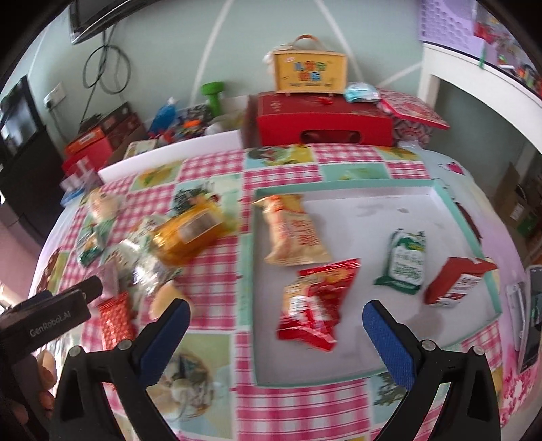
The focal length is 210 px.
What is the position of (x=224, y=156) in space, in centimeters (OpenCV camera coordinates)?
(-9.4, -15.5, 36.3)

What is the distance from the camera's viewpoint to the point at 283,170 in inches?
12.75

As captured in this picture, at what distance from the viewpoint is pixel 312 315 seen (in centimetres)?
14.9

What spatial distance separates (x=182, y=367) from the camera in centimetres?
17.0

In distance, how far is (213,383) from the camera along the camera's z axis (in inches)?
6.35

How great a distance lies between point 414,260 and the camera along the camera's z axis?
18.4 cm

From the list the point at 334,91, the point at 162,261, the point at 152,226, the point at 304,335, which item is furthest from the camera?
the point at 334,91

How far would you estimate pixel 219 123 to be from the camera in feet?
1.480

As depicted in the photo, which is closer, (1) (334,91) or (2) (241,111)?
(1) (334,91)

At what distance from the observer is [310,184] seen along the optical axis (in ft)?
0.878

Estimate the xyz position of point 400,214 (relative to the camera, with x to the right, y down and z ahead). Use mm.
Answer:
(178, -35, 255)

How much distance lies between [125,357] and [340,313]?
186 millimetres

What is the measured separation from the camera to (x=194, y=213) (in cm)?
23.0

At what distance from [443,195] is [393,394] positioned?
0.934ft

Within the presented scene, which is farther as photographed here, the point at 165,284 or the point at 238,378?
the point at 165,284

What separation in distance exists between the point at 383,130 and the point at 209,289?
1.652 feet

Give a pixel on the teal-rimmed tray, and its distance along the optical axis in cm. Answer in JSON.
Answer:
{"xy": [342, 184], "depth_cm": 26.8}

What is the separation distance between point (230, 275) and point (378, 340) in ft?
0.593
